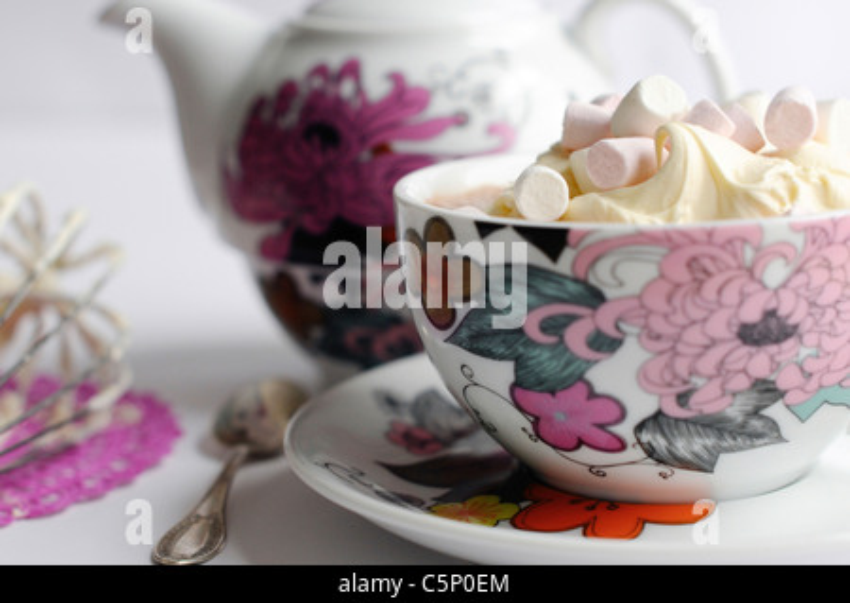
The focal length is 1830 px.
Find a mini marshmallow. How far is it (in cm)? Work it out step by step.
Pixel: (648, 108)
Opposite edges: (612, 129), (682, 89)
Size in pixels = √((682 − 612)² + (129 − 89)²) = 81 px
True size ≈ 1.6 cm
Depth = focal length × true size / size in pixels = 1830 × 1.6 / 81 = 36.1 cm
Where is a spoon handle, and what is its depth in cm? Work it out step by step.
Pixel: (201, 522)
Opposite edges: (174, 564), (248, 450)
Size in pixels = √((248 − 174)² + (564 − 450)²) = 136 px
True size ≈ 2.9 cm
Depth = focal length × true size / size in pixels = 1830 × 2.9 / 136 = 39.0 cm
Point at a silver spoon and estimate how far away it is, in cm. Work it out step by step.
Pixel: (246, 443)
Opposite edges: (176, 564), (282, 380)
Size in pixels = √((282 − 176)² + (564 − 380)²) = 212 px
True size ≈ 5.3 cm
Depth = focal length × true size / size in pixels = 1830 × 5.3 / 212 = 45.8 cm
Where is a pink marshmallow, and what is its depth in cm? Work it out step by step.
Pixel: (622, 161)
Opposite edges: (588, 171), (654, 154)
Size in pixels = √((654 − 588)² + (171 − 154)²) = 68 px
True size ≈ 1.4 cm
Depth = focal length × true size / size in pixels = 1830 × 1.4 / 68 = 37.7 cm
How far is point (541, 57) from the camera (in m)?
0.488
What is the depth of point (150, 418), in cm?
48.5
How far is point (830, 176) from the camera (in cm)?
36.5
